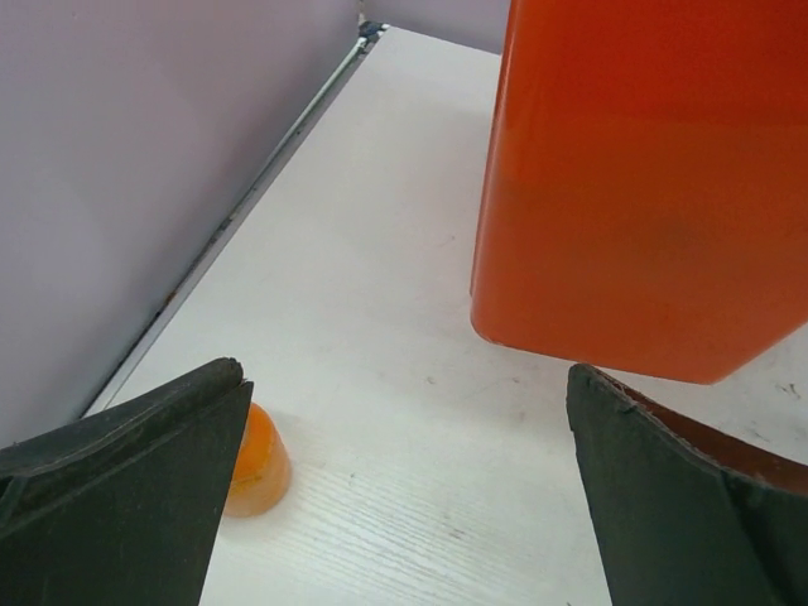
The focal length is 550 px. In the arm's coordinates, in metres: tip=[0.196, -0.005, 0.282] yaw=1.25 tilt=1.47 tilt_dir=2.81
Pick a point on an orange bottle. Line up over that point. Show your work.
Orange bottle: at (725, 150)
Where the gripper would land: (397, 553)
Gap right in the image ≈ 0.148 m
Gap up in the image ≈ 0.137 m
Image right, in the arm's axes = (cos(yaw), sin(yaw)) = (cos(1.25), sin(1.25)) = (0.315, 0.949)
Image up, in the arm's axes = (-sin(yaw), cos(yaw)) = (-0.949, 0.315)
Move = gap right × image right + gap up × image up = 0.148 × (0.315, 0.949) + 0.137 × (-0.949, 0.315) = (-0.083, 0.184) m
Goal = tip + move = (0.196, -0.005) + (-0.083, 0.184) = (0.113, 0.179) m
Distance to move = √((-0.083)² + 0.184²) = 0.202 m
Lined up already (within 0.02 m)? 0.202 ≥ 0.02, so no
